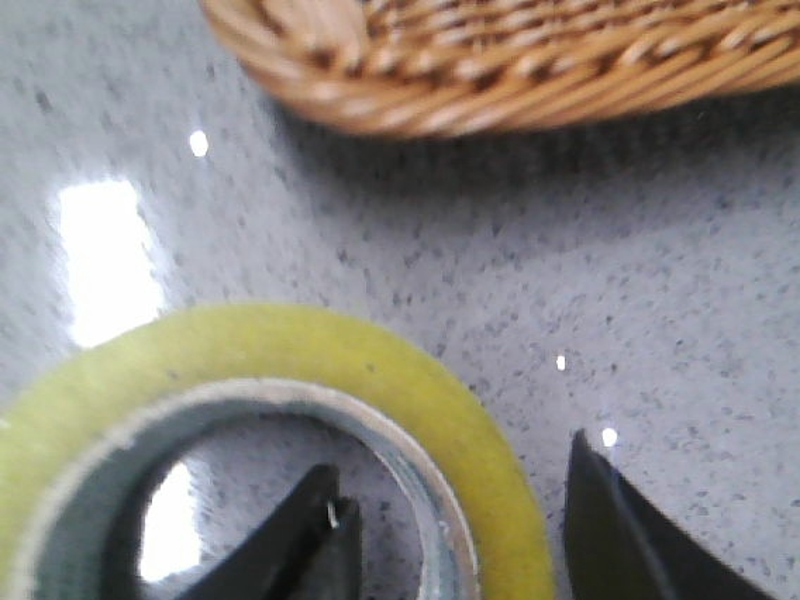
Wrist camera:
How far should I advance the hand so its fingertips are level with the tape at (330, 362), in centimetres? Approx. 2 centimetres.
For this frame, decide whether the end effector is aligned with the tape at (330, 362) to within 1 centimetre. no
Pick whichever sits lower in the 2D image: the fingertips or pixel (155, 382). The fingertips.
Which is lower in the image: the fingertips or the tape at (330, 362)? The fingertips.
